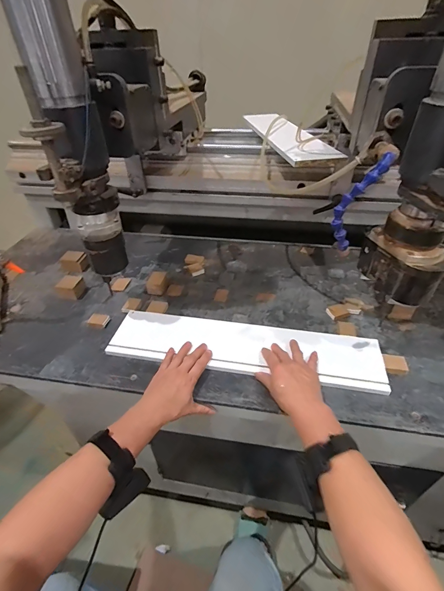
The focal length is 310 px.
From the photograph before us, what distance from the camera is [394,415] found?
1.623ft

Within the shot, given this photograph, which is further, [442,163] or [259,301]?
[259,301]

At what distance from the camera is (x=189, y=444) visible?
1209 mm

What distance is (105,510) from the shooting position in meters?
0.406

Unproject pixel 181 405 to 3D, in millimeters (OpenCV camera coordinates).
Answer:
(-65, 177, 492)

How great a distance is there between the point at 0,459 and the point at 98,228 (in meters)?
1.236

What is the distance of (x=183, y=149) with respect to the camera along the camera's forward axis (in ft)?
2.674

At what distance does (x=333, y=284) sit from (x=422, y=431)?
1.218ft

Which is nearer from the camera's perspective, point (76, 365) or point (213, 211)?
point (76, 365)

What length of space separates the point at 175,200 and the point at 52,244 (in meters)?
0.412

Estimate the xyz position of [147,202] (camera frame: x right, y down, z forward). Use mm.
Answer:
(-214, -267, 881)

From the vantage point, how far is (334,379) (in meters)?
0.540

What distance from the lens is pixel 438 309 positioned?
67.7 cm

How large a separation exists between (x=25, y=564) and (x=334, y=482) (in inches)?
13.18

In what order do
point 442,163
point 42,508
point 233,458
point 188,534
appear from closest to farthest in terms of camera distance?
point 42,508
point 442,163
point 188,534
point 233,458

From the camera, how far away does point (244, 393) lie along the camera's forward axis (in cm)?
52.9

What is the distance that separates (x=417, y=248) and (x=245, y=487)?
3.268ft

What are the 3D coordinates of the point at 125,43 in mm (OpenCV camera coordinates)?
(-178, -467, 568)

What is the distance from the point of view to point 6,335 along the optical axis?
64.4 centimetres

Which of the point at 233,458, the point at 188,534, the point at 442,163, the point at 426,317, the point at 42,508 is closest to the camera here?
the point at 42,508

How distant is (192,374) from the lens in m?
0.532

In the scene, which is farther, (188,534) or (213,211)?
(188,534)

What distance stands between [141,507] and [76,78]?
1.204m
